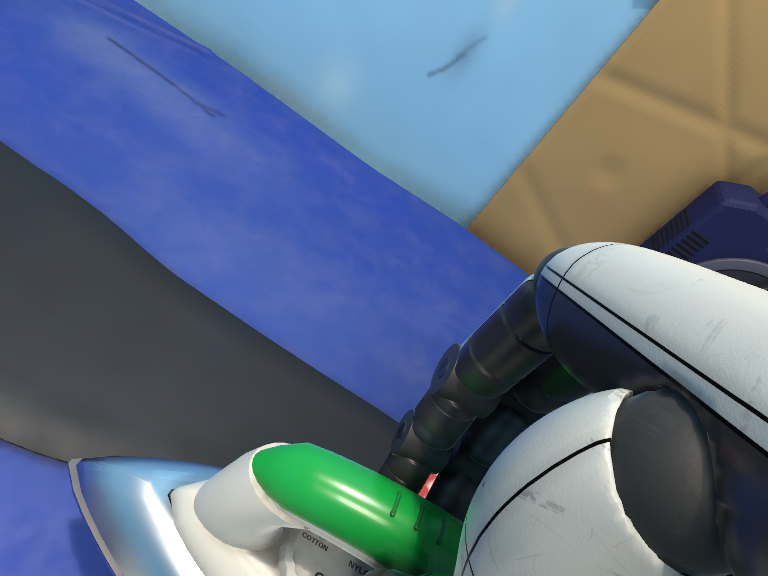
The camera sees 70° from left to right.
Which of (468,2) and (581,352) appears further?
(468,2)

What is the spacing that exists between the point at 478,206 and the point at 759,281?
34.7cm

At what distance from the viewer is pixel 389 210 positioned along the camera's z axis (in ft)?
2.26

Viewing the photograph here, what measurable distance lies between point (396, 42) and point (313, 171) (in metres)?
0.19

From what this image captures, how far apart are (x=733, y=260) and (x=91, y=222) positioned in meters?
0.66

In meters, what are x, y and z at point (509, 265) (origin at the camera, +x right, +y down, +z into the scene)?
(0.170, -0.030, 0.745)

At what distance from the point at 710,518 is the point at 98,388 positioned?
1.248 feet

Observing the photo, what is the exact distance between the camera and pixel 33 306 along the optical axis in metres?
0.39

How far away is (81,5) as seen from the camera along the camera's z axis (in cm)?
64.2

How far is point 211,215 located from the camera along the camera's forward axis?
1.759 feet

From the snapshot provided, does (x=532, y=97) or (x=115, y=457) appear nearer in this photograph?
(x=115, y=457)

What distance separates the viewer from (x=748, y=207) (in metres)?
0.59

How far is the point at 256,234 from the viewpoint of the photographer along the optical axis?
550 mm

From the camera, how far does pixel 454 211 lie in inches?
31.23

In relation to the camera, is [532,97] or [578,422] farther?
[532,97]

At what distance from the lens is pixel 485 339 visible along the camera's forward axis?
0.19m

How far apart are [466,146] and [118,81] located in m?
0.42

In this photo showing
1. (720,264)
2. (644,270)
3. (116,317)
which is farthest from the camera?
(720,264)

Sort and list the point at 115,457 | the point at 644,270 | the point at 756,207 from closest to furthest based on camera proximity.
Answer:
1. the point at 644,270
2. the point at 115,457
3. the point at 756,207

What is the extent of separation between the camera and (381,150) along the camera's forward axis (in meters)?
0.77

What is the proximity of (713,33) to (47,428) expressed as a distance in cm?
68.9

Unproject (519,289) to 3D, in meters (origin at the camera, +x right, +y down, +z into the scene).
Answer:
(0.045, 0.000, 0.181)

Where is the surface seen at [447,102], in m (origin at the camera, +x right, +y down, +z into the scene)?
(0.081, -0.238, 0.706)
